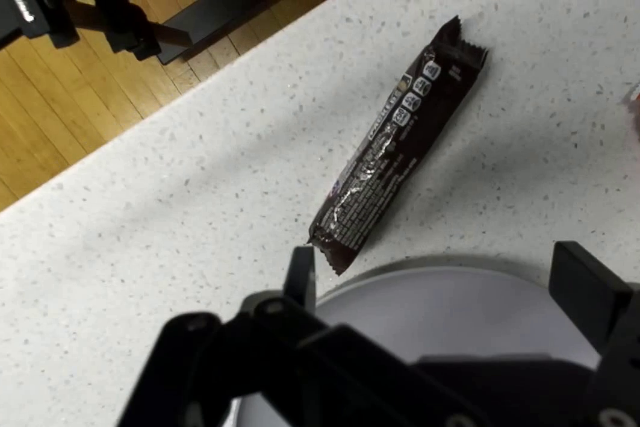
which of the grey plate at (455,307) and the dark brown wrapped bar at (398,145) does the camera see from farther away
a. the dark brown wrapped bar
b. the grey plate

b. the grey plate

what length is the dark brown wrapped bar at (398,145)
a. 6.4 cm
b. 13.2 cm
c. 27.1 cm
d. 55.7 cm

b. 13.2 cm

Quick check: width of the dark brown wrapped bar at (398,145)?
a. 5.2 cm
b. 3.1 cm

b. 3.1 cm

